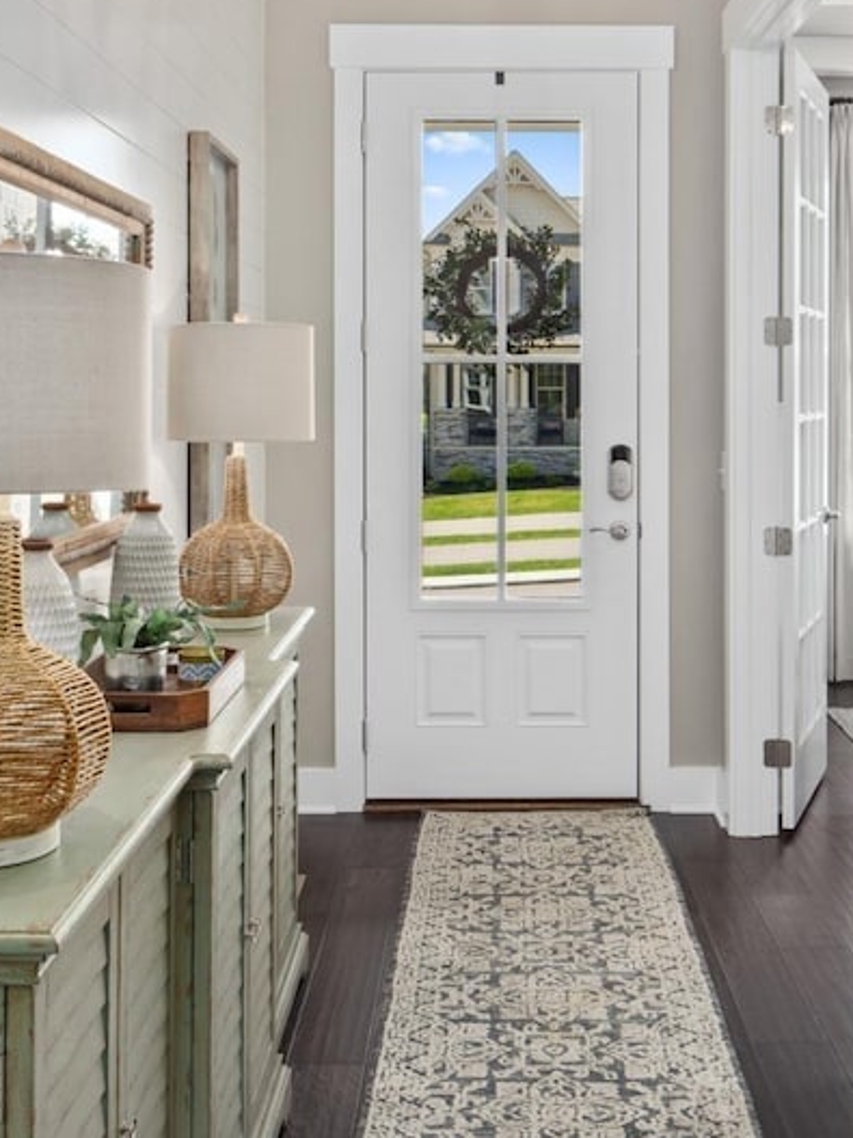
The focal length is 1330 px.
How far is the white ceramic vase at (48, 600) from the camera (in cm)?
174.1
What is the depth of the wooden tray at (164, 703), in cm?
190.2
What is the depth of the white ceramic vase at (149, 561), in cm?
222.1
